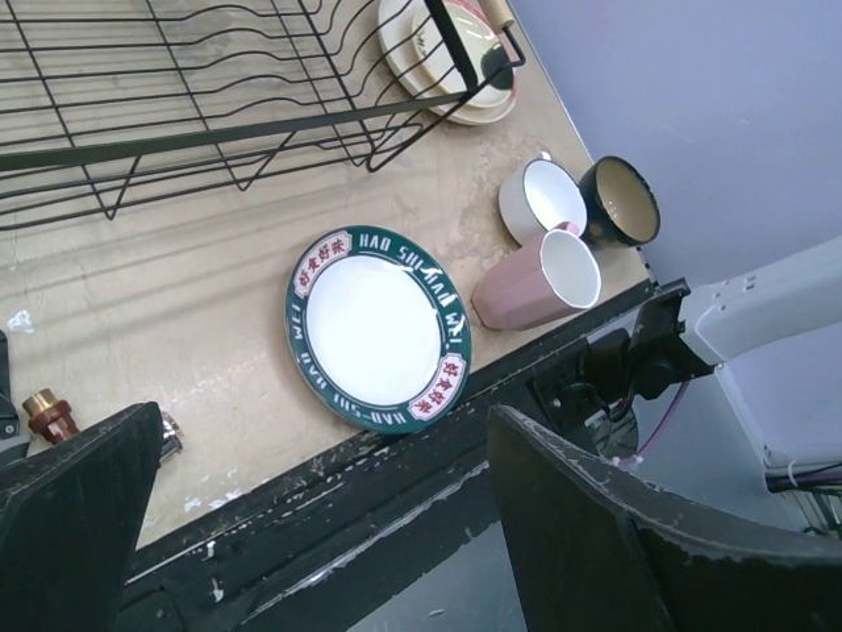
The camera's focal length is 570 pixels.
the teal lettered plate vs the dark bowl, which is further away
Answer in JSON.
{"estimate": "dark bowl"}

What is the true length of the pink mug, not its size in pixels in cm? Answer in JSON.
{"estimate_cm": 12.7}

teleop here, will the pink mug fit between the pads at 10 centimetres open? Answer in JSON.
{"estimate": true}

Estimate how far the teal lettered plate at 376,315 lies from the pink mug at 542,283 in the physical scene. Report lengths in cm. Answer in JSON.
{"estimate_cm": 15.7}

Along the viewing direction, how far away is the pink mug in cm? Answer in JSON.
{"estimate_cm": 52.5}

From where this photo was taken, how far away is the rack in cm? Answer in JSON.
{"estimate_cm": 46.5}

